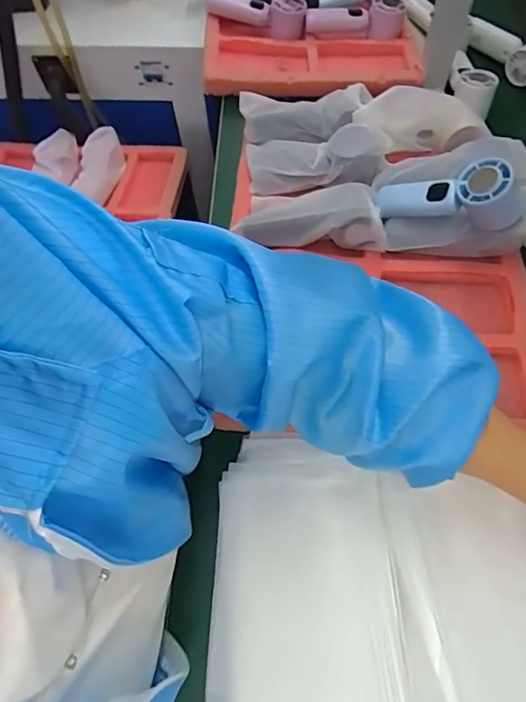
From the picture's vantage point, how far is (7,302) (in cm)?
18.8

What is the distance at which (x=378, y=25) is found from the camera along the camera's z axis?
0.68m

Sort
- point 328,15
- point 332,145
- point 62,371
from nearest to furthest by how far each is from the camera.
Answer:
point 62,371 → point 332,145 → point 328,15

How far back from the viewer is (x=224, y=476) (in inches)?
16.97

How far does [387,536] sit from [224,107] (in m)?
0.61

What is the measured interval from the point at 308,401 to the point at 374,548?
0.16m

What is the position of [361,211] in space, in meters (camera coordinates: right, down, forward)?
(0.108, -0.153, 0.487)

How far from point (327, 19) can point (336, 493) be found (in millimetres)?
707

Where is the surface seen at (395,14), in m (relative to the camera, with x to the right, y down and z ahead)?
(0.205, -0.518, 0.658)

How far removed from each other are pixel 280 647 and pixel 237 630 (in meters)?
0.03

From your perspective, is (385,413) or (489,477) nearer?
(385,413)

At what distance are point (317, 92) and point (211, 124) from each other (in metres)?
0.25

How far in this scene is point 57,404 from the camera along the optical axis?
19.2 cm

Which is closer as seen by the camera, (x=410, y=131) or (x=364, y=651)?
(x=364, y=651)

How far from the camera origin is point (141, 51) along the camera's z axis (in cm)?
72.3

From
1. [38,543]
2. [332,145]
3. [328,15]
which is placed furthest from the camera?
[328,15]

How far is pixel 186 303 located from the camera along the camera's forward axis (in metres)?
0.23

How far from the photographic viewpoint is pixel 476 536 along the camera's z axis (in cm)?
38.9

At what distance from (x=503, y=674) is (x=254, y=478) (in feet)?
0.77

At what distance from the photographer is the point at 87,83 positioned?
0.76m

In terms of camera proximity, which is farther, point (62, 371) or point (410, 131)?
point (410, 131)

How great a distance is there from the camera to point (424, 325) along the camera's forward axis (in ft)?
1.02

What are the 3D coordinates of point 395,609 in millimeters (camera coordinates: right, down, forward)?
(105, 201, 377)
